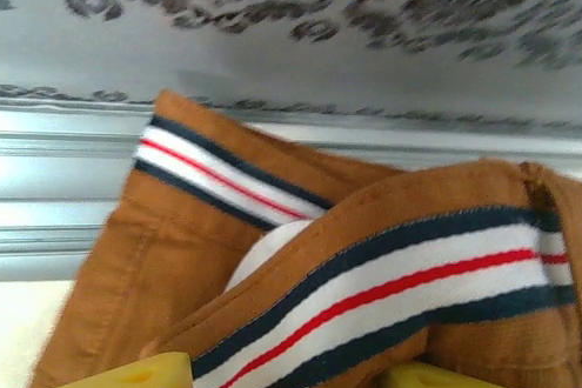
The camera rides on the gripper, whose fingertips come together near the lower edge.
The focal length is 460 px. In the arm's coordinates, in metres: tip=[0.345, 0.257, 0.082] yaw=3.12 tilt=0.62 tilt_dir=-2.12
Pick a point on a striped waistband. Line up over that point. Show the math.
Striped waistband: pixel (385, 287)
Going straight down, the gripper lands at: (286, 377)
Error right in the picture ≈ 0.015 m
Error up in the picture ≈ 0.018 m
Picture right, in the arm's axes = (cos(yaw), sin(yaw)) = (cos(3.12), sin(3.12)) = (-1.000, 0.022)
Picture up, in the arm's axes = (-sin(yaw), cos(yaw)) = (-0.022, -1.000)
Move = error right · picture right + error up · picture up = 0.015 · (-1.000, 0.022) + 0.018 · (-0.022, -1.000) = (-0.015, -0.018) m
Target = tip + move = (0.345, 0.257) + (-0.015, -0.018) = (0.330, 0.239) m
Distance to move = √((-0.015)² + (-0.018)²) = 0.023 m
Lined up already (within 0.02 m)? 0.023 ≥ 0.02, so no
